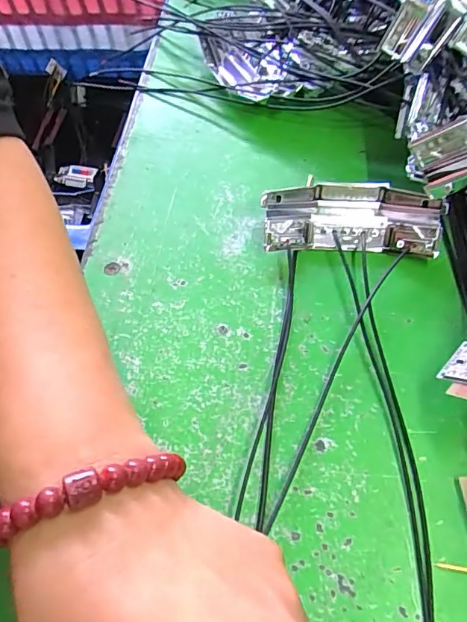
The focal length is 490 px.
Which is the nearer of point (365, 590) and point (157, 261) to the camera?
point (365, 590)

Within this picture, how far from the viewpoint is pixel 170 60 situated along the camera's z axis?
1.284 feet

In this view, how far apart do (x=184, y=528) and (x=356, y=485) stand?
0.095 m

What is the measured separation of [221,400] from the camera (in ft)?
0.788

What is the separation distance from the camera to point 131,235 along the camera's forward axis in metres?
0.298

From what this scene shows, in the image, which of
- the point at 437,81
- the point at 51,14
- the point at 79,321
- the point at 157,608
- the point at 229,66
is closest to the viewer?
the point at 157,608

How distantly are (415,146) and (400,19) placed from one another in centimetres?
7.9

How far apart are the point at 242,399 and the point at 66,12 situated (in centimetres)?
84.6

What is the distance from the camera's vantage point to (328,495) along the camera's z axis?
0.215 m

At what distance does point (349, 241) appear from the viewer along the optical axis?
28.1 centimetres

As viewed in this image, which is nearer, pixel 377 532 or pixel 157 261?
pixel 377 532

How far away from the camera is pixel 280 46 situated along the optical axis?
0.336 meters

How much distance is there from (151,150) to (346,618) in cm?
29.4

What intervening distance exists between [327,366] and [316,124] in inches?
7.43

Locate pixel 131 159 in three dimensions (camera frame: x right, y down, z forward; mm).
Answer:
(-69, -103, 333)

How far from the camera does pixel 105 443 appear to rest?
6.22 inches

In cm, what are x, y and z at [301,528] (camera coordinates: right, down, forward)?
(2.9, 9.3, 20.9)

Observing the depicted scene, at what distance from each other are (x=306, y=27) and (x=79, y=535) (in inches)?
13.21

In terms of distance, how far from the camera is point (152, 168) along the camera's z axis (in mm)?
330

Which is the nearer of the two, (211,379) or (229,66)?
(211,379)

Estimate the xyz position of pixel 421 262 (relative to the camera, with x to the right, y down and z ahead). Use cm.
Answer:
(10.5, -2.7, 27.4)

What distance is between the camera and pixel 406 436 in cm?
22.8

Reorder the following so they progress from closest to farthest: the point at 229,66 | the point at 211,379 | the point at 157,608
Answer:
the point at 157,608
the point at 211,379
the point at 229,66
